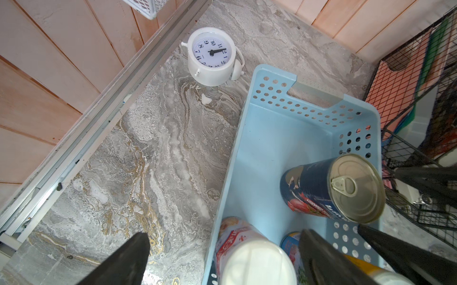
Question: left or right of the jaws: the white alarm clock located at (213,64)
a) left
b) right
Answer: a)

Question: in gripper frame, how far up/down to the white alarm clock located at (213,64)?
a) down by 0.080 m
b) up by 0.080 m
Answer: b)

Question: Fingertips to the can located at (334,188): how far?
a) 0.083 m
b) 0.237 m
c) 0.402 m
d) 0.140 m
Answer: d)

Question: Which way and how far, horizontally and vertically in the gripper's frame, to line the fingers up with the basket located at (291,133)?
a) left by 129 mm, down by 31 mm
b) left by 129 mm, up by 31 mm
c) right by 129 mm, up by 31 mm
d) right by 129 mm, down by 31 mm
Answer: d)

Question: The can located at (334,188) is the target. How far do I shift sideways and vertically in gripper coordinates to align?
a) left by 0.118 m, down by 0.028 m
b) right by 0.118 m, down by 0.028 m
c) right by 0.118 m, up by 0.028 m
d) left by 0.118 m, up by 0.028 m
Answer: b)

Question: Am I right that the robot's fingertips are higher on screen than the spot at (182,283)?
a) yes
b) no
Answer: a)

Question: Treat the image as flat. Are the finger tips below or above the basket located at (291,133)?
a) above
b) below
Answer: b)

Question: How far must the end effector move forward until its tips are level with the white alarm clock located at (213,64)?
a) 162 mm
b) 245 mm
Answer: b)

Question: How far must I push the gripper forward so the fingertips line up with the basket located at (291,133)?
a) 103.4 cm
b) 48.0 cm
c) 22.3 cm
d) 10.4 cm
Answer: c)

